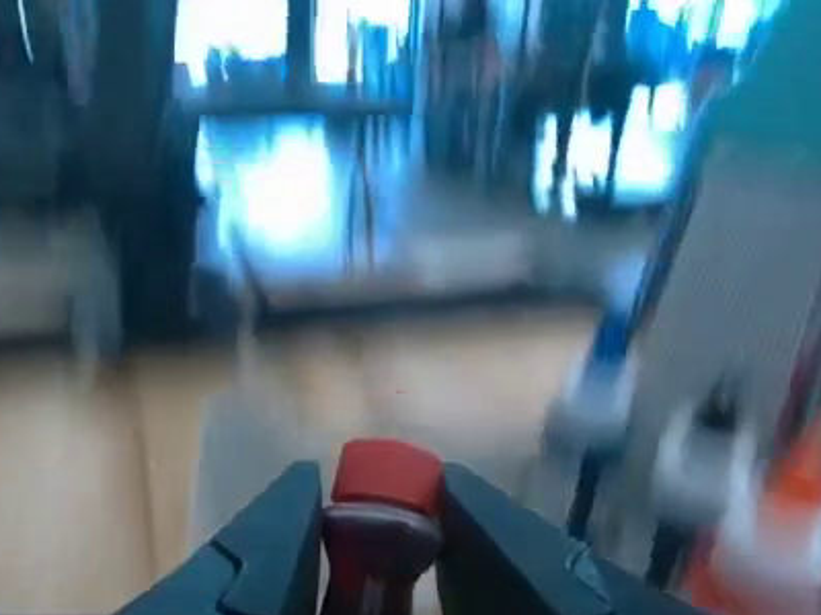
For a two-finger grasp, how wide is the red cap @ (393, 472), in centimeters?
1.5 cm
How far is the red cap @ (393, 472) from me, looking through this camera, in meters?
0.094 m
